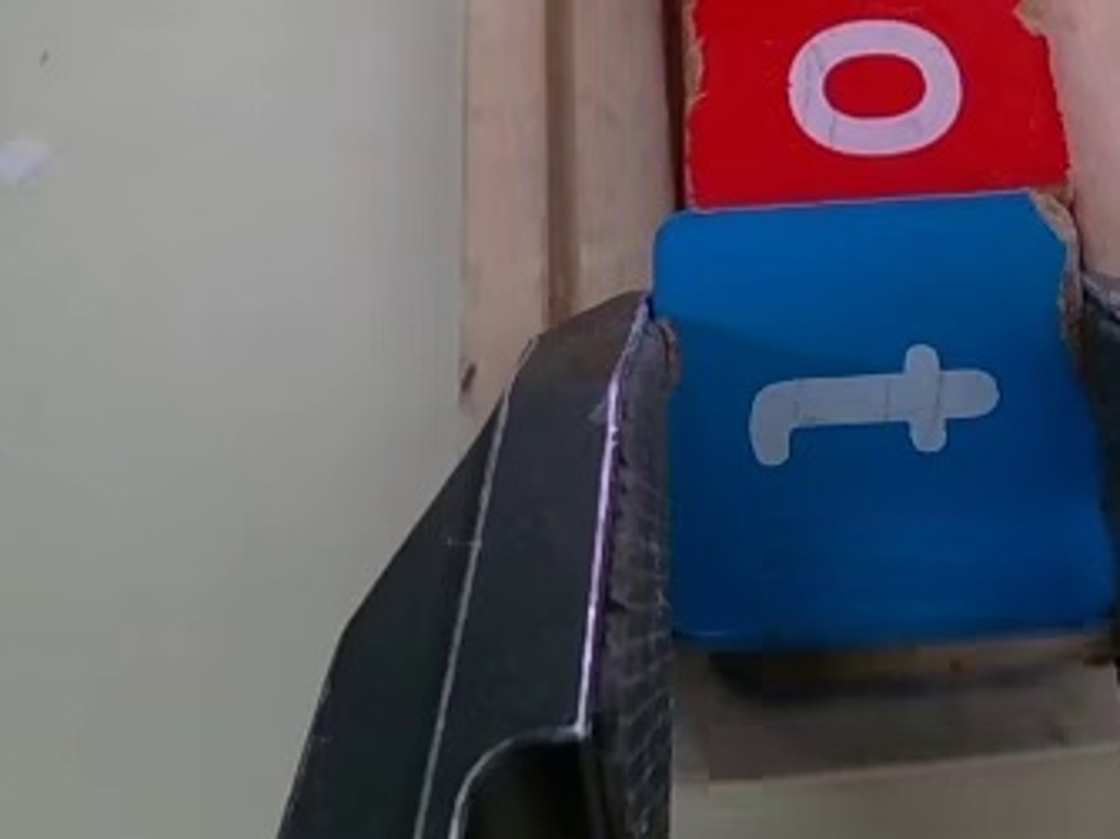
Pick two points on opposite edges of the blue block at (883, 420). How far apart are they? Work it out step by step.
Real span ≈ 3.2 cm
Opposite edges: (869, 205), (898, 642)
Apparent span = sqrt((898 - 869)^2 + (642 - 205)^2) = 438 px
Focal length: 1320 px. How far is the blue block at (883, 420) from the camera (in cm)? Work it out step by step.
Distance from the camera = focal length * real span / apparent span = 1320 * 3.2 / 438 = 9.6 cm
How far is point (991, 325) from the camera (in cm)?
9.5
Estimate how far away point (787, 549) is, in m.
0.089
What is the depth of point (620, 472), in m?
0.074
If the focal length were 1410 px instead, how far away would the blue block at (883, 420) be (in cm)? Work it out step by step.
Distance from the camera = focal length * real span / apparent span = 1410 * 3.2 / 438 = 10.3 cm
